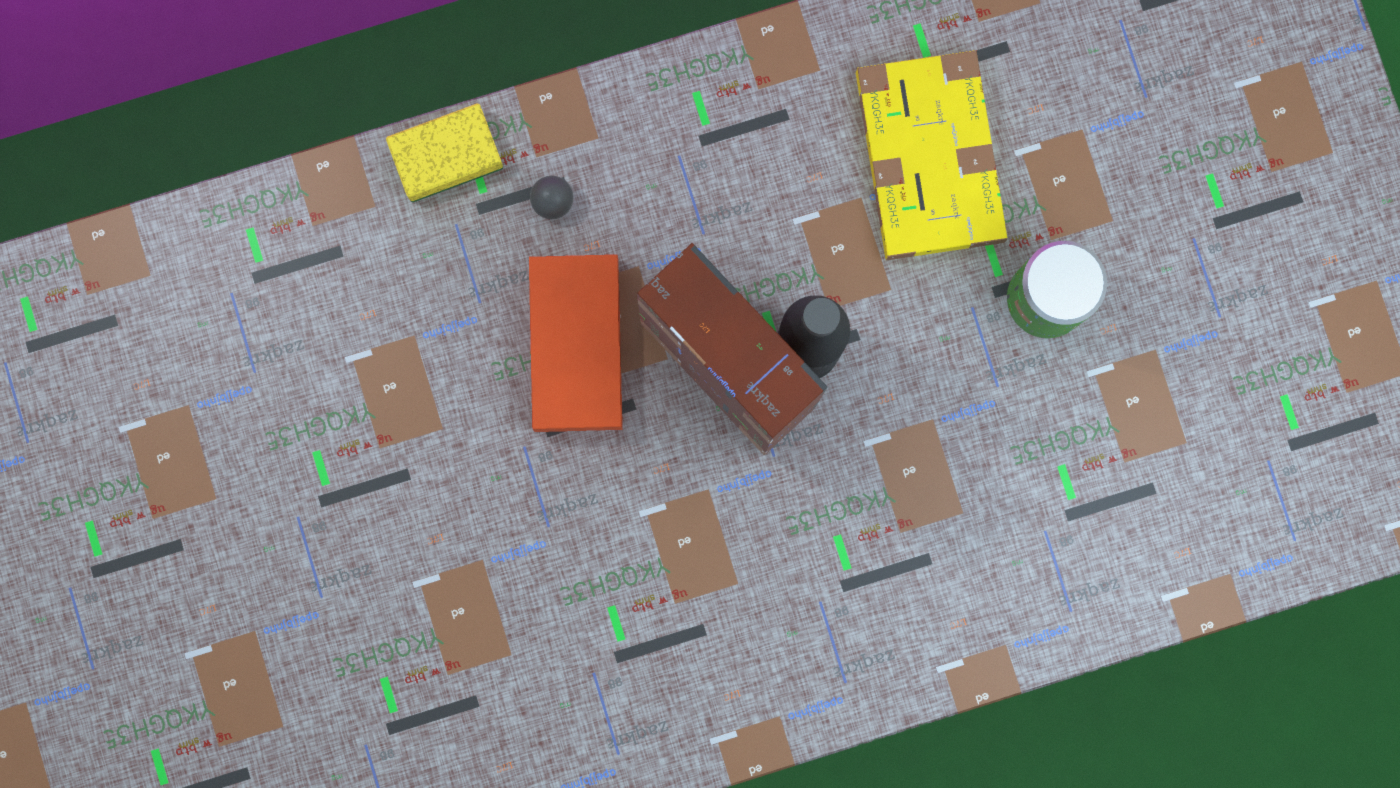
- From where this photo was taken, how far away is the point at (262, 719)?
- 2.15 m
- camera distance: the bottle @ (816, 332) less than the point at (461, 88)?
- yes
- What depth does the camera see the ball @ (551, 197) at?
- 2.16 m
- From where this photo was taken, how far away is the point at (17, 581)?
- 2.16 m
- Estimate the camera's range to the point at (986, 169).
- 2.18 m
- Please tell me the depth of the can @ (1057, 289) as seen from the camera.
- 2.09 m
